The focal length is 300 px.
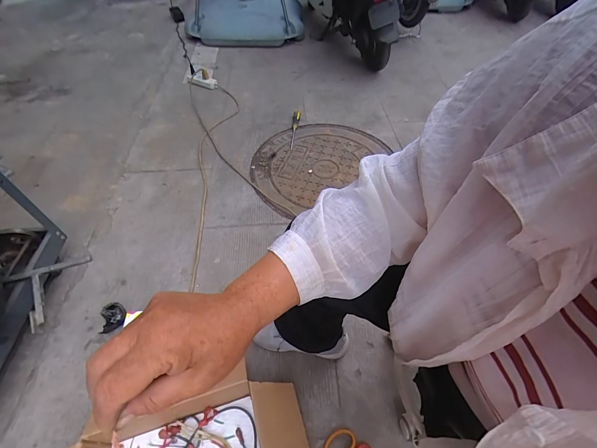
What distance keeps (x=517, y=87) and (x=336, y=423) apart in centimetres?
71.1

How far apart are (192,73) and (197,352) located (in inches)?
66.36

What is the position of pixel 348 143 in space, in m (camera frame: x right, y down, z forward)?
(0.226, -0.366, 1.347)

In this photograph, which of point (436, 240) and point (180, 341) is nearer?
point (180, 341)

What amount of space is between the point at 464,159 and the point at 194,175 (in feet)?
3.542

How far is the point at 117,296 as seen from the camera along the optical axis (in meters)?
0.865

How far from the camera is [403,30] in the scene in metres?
2.320

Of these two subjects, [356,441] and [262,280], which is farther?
[356,441]

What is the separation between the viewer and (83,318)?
81.7 cm

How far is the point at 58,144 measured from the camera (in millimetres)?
1234

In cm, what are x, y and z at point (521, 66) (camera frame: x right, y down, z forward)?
(15.6, -11.0, 20.6)

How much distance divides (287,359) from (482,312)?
0.578 metres

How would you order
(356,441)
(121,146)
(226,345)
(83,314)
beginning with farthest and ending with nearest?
(121,146) > (83,314) > (356,441) > (226,345)

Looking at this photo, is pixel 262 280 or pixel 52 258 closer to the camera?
pixel 262 280

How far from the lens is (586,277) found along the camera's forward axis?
0.604 ft

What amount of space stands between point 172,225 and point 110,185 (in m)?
0.317

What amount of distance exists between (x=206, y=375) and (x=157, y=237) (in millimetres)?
865

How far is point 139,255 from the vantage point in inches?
37.13

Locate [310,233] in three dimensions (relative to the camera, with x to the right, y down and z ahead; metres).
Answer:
(0.012, 0.010, 0.304)

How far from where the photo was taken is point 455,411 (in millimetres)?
456

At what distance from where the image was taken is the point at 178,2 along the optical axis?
2140 mm

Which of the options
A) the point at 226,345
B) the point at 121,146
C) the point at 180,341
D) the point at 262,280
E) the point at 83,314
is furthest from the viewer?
the point at 121,146

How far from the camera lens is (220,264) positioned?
2.991ft
